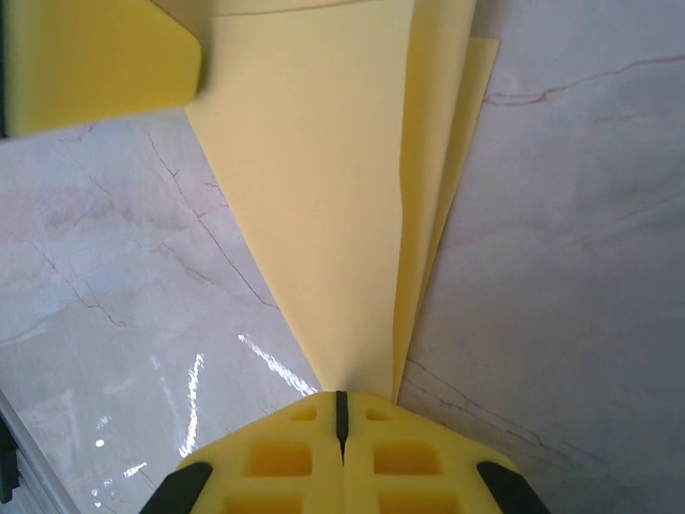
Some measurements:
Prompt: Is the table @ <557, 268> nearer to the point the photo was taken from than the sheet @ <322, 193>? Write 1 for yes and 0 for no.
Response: 1

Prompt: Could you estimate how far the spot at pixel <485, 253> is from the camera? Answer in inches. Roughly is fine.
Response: 3

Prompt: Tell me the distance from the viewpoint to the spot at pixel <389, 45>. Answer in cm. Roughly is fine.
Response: 7

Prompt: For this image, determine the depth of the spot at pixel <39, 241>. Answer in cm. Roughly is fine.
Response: 19

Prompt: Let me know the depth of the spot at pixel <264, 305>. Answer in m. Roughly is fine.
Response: 0.11

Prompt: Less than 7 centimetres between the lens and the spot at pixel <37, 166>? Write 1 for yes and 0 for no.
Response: 0

